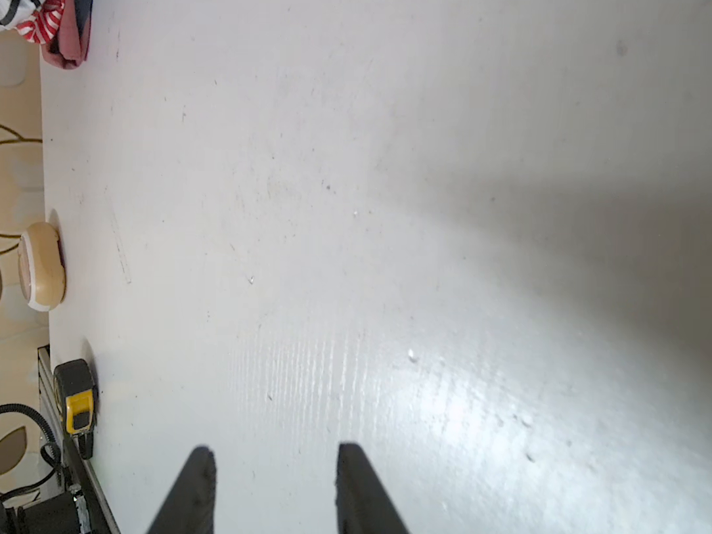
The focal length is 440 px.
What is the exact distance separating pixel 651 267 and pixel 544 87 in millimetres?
44

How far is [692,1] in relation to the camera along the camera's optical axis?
9.7 cm

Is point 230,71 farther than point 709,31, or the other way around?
point 230,71

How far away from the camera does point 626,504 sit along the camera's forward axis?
0.122 metres

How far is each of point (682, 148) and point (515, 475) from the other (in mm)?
86

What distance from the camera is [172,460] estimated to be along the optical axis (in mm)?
296

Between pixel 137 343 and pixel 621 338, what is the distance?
1.037 feet

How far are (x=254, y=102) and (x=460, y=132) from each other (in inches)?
3.77

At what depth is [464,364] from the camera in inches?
5.56

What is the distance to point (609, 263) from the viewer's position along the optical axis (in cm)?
11.4

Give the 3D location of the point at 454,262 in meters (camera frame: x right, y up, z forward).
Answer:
(0.027, 0.002, 0.137)

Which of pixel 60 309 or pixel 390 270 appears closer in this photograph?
pixel 390 270

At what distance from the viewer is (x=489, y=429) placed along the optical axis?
0.140 m

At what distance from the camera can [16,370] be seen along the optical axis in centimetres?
66.8

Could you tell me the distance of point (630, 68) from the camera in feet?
0.342

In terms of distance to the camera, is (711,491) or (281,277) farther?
(281,277)

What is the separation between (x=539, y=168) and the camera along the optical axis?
0.390 ft

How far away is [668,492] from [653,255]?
0.158ft

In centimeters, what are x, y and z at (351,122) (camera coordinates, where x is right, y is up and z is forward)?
(-0.3, 4.7, 15.2)

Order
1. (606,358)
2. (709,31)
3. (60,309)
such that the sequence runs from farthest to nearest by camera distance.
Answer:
(60,309) → (606,358) → (709,31)

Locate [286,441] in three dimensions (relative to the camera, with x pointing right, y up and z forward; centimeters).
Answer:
(-3.3, -7.2, 20.2)

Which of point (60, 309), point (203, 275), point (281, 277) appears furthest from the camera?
point (60, 309)

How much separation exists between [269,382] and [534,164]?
140 mm
